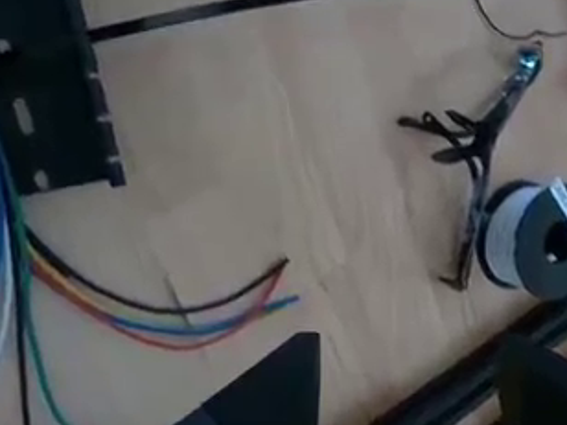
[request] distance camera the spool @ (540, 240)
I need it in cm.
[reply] Approximately 32.5 cm.
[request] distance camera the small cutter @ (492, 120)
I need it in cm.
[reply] Approximately 33.0 cm.
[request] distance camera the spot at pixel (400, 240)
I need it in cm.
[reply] Approximately 32.5 cm.
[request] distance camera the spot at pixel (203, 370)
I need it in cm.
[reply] Approximately 28.6 cm.
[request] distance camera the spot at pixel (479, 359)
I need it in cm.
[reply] Approximately 34.8 cm.
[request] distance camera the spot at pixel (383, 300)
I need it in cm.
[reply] Approximately 32.4 cm.
